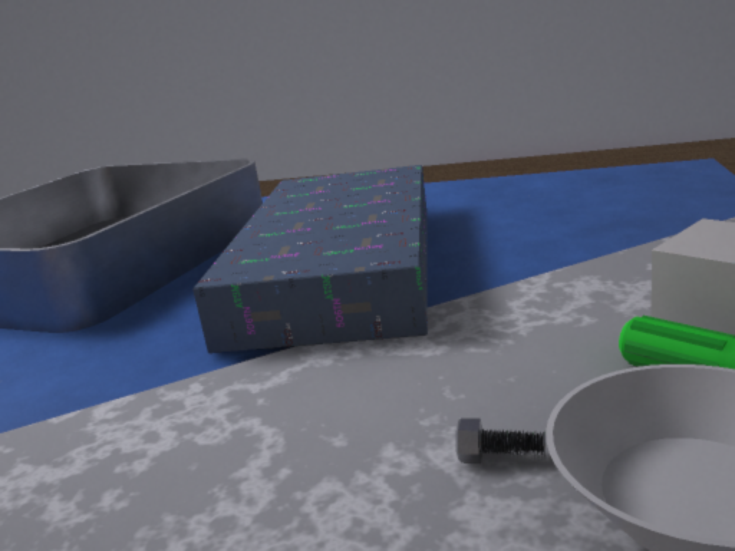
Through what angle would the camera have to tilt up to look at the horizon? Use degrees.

21 degrees

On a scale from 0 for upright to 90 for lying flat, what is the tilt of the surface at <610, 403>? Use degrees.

36 degrees

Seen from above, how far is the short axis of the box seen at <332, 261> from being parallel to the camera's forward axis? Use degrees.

86 degrees

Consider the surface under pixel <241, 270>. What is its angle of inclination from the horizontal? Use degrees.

0 degrees

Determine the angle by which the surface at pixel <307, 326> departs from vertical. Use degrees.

0 degrees

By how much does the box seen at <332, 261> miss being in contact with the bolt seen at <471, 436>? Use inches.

4.2 inches

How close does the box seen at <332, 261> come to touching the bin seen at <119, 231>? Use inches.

1.2 inches

